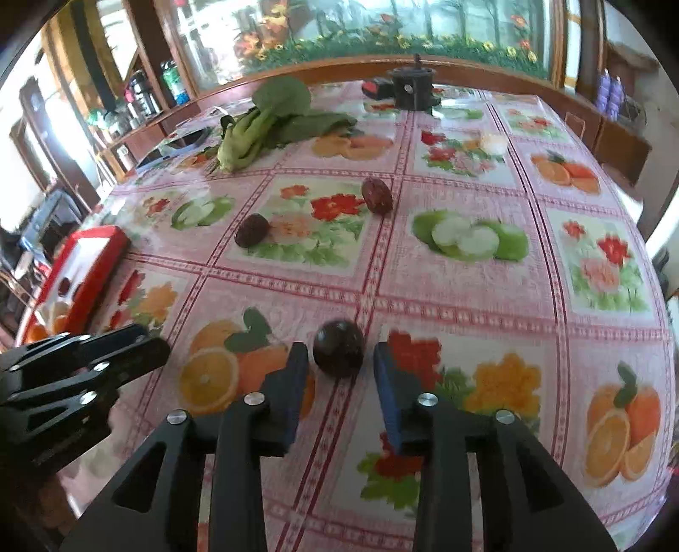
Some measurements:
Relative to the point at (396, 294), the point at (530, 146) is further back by 6.3 cm.
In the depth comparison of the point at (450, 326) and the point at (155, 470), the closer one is the point at (155, 470).
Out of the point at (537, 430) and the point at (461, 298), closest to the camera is the point at (537, 430).
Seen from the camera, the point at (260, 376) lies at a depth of 12.9 cm.
